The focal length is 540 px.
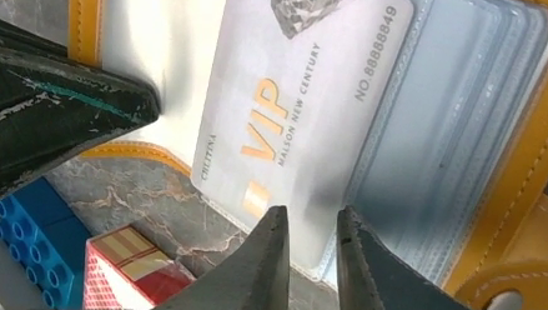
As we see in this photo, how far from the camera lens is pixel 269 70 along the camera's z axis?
0.509 feet

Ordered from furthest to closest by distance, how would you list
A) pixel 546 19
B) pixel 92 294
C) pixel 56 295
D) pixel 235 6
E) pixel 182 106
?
pixel 56 295, pixel 92 294, pixel 182 106, pixel 235 6, pixel 546 19

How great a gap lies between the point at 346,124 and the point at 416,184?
0.080 feet

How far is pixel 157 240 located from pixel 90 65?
0.267ft

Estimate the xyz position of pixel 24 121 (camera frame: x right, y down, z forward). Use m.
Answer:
(-0.078, -0.011, 0.178)

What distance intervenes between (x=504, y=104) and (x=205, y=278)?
0.076m

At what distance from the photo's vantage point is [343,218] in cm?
13.5

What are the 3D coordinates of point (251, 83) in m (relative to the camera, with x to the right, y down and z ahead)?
(-0.006, -0.021, 0.160)

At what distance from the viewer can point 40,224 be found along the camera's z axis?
0.859 ft

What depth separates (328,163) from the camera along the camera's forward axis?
15.0 centimetres

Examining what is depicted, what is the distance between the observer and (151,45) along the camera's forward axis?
185 millimetres

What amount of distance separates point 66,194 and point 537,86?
0.228m

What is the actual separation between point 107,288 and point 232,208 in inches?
3.27

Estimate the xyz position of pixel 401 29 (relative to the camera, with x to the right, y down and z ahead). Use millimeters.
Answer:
(31, -30, 128)

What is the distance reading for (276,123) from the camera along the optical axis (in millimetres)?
158

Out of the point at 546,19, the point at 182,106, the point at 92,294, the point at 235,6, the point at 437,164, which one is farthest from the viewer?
the point at 92,294

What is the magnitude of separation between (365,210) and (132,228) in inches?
5.11

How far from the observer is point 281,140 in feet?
0.518

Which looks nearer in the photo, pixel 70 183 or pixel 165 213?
pixel 165 213

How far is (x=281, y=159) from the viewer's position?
0.523 ft

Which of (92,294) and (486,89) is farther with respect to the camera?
(92,294)

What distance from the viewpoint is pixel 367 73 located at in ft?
0.447

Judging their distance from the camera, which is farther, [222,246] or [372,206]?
[222,246]
